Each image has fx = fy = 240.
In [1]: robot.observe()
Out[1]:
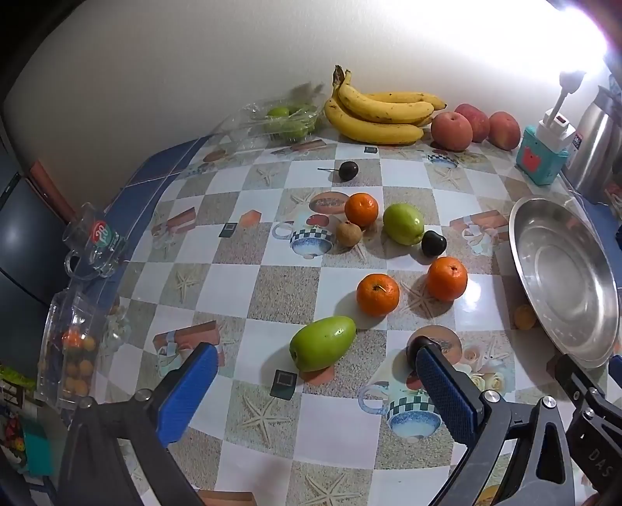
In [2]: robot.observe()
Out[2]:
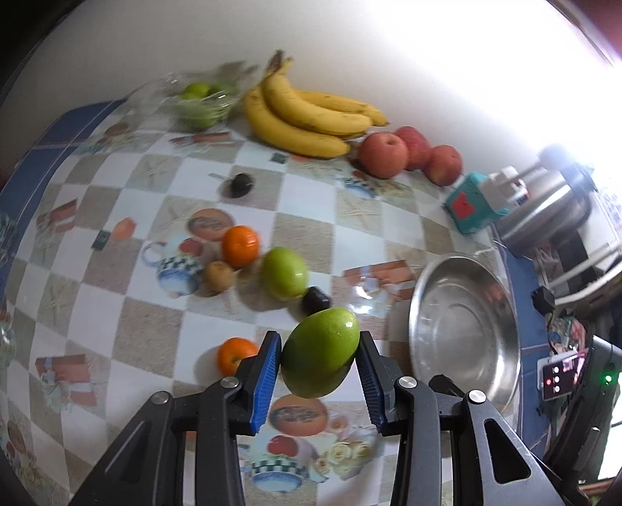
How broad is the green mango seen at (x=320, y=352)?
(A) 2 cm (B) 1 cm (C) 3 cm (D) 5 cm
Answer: C
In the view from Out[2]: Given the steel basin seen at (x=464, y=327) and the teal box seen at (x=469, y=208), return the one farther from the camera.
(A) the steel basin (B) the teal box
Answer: B
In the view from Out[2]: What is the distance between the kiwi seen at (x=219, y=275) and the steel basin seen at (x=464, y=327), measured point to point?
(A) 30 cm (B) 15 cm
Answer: A
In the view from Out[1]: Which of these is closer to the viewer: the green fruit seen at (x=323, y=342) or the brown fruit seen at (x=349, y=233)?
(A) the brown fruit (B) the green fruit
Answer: B
